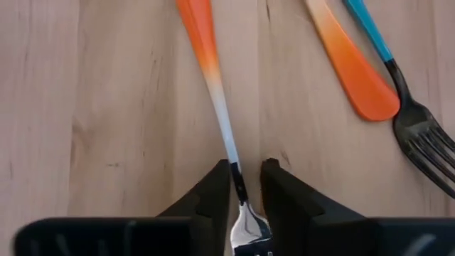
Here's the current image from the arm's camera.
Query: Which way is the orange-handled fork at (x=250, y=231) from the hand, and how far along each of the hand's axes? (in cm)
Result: Shift 0.0cm right, 2.3cm down and 1.6cm back.
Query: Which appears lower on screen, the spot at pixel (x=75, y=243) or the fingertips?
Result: In the 2D image, the spot at pixel (x=75, y=243) appears lower than the fingertips.
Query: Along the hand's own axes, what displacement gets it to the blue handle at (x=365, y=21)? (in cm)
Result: It's 5.8cm right, 6.6cm up and 2.8cm forward.
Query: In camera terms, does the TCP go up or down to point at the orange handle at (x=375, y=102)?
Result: In the picture, up.
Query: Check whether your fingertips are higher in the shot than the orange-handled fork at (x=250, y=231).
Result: Yes.
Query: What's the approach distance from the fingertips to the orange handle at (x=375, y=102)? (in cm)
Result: 1.1cm from the fingertips.
